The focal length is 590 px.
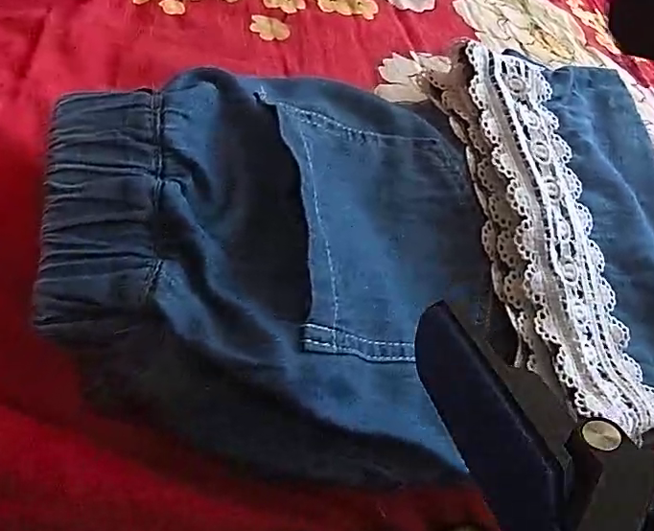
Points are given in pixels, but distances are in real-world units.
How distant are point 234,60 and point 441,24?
0.520 ft

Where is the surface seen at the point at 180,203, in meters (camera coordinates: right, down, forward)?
(-0.043, -0.018, 0.172)

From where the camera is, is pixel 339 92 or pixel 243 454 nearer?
pixel 243 454

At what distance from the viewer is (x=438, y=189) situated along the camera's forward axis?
0.834 ft

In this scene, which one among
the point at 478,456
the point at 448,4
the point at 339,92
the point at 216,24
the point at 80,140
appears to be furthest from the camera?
the point at 448,4

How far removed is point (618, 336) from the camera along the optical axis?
0.26 meters

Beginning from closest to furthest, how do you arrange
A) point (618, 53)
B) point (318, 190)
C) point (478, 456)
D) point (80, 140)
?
point (478, 456), point (80, 140), point (318, 190), point (618, 53)

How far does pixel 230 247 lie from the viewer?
0.18 metres

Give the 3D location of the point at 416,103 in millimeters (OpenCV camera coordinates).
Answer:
(47, -80, 291)

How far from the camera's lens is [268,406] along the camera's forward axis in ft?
0.55

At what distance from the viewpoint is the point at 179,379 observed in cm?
16.2

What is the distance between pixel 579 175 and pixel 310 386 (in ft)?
0.66

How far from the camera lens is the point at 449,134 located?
0.27 m

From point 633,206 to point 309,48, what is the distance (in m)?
0.20

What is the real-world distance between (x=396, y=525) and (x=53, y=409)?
0.14 meters

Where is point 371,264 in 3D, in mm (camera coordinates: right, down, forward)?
(16, 0, 218)

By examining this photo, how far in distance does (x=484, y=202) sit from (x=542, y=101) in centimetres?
8.9

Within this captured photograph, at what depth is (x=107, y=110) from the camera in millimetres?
177

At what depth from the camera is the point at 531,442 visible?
0.272 feet

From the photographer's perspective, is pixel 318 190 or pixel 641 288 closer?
pixel 318 190

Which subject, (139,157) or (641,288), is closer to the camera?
(139,157)

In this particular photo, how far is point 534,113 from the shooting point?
28.4 cm
